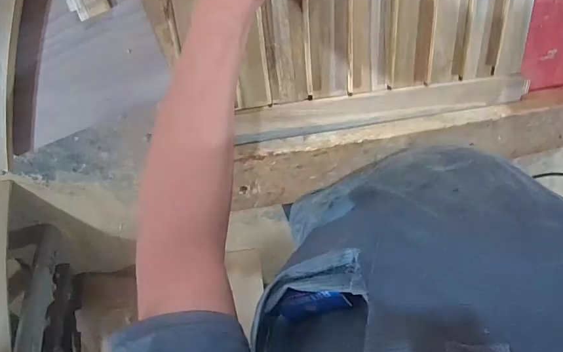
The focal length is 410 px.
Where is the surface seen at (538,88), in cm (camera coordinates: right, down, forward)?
(39.6, -13.1, 52.3)

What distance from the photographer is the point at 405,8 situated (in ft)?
1.387

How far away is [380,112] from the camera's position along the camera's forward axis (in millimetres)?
513

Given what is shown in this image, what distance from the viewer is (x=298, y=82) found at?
484 mm

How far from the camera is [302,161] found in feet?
1.727

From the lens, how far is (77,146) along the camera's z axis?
54.76 inches

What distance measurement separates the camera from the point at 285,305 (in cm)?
27.7

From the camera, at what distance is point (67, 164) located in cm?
148.5

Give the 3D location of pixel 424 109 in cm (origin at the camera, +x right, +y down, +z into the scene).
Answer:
(19.2, -8.9, 51.7)

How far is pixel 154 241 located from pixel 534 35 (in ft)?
1.774

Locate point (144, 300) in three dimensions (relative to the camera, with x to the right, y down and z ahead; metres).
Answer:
(-0.115, 0.101, 0.303)

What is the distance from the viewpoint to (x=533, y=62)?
0.495 m

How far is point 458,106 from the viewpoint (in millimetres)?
520

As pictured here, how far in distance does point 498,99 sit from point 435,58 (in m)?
0.133
